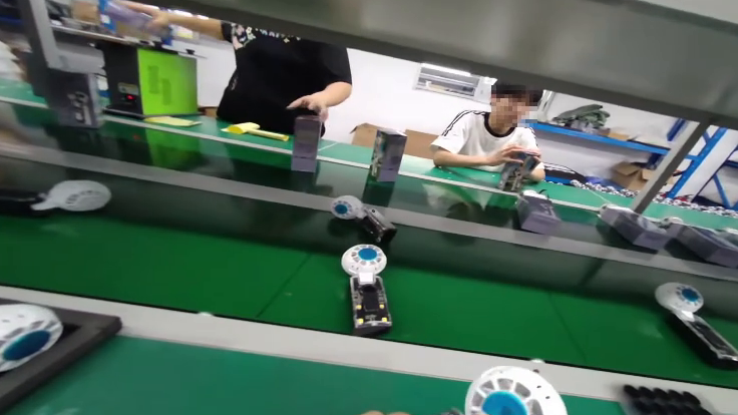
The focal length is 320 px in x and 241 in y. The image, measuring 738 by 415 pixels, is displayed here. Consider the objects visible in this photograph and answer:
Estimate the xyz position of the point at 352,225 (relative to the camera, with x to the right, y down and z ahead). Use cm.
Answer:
(-2.8, 5.0, 68.1)

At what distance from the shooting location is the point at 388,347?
0.37 m

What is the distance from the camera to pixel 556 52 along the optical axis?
0.92 meters

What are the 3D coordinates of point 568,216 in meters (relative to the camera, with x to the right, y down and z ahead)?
(0.688, 0.044, 0.979)

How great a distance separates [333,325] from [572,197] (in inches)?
43.35

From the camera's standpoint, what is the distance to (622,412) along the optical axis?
29.3 centimetres

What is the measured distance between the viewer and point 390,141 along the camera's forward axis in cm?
91.3

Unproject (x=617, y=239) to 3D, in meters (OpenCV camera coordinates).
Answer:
(0.736, 0.131, 0.812)

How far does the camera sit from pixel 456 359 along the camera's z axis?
352 millimetres

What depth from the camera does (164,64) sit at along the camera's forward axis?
1.28 metres

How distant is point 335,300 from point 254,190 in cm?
45.3

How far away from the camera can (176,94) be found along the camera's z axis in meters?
1.39

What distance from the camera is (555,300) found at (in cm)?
48.7

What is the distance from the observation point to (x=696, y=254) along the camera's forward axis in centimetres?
72.9
